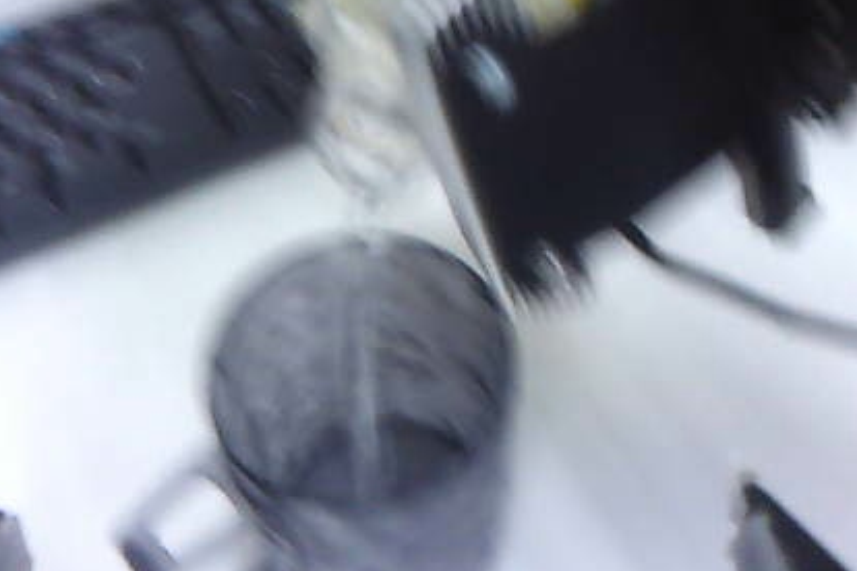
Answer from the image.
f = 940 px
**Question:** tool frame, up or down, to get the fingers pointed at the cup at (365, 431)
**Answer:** Down

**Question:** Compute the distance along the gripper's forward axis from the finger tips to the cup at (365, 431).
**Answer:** Approximately 6.7 inches

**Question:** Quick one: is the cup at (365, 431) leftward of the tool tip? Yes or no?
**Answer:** Yes

